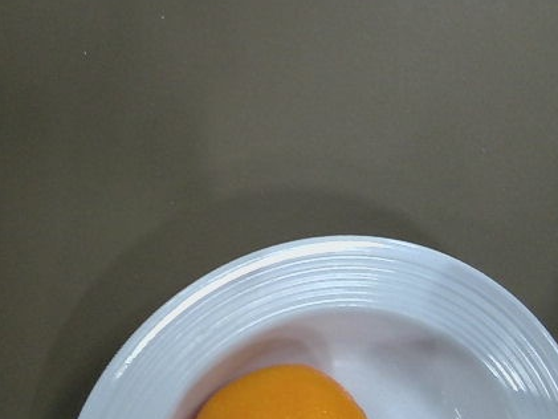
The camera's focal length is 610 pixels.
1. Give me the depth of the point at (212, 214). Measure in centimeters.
It's about 27.1 centimeters away.
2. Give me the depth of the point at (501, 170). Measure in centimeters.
It's about 29.5 centimeters away.
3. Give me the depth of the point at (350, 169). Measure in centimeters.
It's about 28.2 centimeters away.
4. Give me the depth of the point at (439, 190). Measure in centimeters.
It's about 29.0 centimeters away.
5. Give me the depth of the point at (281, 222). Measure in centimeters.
It's about 27.7 centimeters away.
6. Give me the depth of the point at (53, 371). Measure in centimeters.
It's about 26.0 centimeters away.
